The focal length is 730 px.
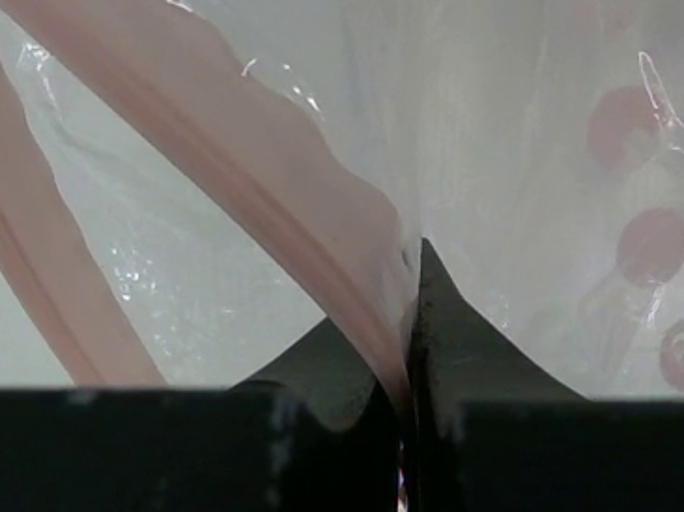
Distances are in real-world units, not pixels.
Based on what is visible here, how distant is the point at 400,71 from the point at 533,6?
65 millimetres

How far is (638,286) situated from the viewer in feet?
1.054

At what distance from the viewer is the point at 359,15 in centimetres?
31.8

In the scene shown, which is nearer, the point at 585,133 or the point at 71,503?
the point at 71,503

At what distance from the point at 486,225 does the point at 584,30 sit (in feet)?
0.314

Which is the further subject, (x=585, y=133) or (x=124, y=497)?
(x=585, y=133)

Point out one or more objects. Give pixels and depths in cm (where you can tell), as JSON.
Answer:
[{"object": "pinkish zipper", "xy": [178, 58]}, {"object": "bag", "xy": [681, 75], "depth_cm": 28.9}]

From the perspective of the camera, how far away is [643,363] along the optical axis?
0.332 meters

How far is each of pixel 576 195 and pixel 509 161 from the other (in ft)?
0.110

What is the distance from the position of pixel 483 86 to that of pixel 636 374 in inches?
6.02

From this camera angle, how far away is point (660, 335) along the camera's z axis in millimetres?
326

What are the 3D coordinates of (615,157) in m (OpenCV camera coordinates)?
(0.117, -0.043, 0.305)

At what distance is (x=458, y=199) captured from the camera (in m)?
0.330

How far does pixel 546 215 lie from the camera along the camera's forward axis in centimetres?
32.2

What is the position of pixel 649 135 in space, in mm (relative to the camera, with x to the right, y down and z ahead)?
(130, -52, 298)

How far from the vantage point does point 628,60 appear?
0.294m

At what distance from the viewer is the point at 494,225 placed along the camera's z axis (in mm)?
329
